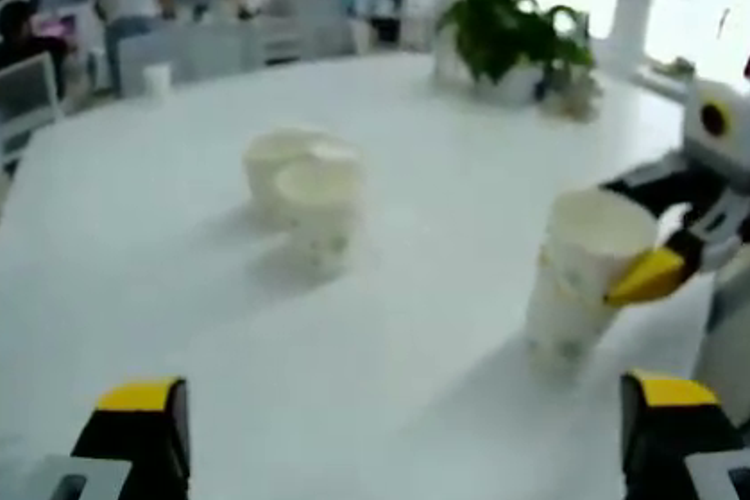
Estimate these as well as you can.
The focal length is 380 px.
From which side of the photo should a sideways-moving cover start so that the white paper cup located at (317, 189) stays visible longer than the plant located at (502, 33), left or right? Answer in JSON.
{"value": "right"}
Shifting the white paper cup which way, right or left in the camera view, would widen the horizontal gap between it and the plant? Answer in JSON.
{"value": "left"}
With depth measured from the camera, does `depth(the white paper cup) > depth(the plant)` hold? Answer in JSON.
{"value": "no"}
